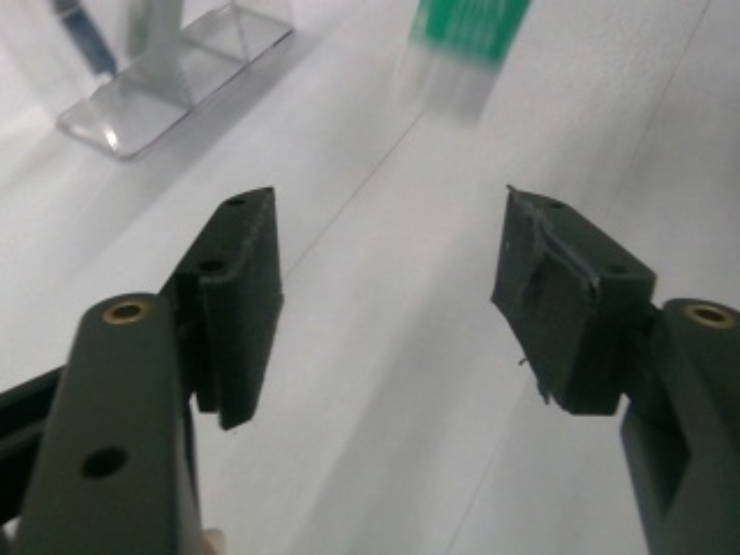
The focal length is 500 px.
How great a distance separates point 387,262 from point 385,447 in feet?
0.224

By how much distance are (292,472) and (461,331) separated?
7.1 centimetres

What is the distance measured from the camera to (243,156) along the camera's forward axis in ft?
0.733

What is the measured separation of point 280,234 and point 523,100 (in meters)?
0.133

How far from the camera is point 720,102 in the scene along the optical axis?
0.233 m

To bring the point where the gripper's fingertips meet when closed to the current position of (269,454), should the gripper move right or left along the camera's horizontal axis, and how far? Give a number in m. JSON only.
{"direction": "left", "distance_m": 0.032}

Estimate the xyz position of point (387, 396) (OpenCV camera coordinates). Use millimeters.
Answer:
(5, 38, 160)

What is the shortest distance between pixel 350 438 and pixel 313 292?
0.055 metres

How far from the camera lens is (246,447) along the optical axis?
152 millimetres

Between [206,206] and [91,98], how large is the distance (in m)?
0.061

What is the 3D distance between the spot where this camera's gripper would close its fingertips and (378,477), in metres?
0.073

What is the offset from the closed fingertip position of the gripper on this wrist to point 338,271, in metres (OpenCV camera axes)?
(-0.014, 0.002, 0.080)

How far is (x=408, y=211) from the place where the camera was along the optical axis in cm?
20.2

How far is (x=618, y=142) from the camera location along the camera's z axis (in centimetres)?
22.1

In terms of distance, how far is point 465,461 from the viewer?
14.8 cm

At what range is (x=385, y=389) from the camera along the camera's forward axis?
0.528 ft

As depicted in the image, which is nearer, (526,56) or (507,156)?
(507,156)

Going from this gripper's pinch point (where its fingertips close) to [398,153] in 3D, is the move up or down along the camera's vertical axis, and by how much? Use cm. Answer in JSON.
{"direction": "up", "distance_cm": 5.0}

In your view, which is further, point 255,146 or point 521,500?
point 255,146

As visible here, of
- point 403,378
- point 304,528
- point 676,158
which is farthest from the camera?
point 676,158

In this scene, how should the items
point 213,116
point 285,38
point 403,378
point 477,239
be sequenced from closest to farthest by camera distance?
point 403,378
point 477,239
point 213,116
point 285,38

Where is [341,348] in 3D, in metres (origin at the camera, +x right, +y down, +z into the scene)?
(-0.010, 0.024, 0.170)

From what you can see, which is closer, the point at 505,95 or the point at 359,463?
the point at 359,463

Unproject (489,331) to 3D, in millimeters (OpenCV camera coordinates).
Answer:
(40, 18, 171)

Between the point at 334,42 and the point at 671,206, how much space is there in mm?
185

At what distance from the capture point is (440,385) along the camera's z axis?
161 mm

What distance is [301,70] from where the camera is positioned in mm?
258
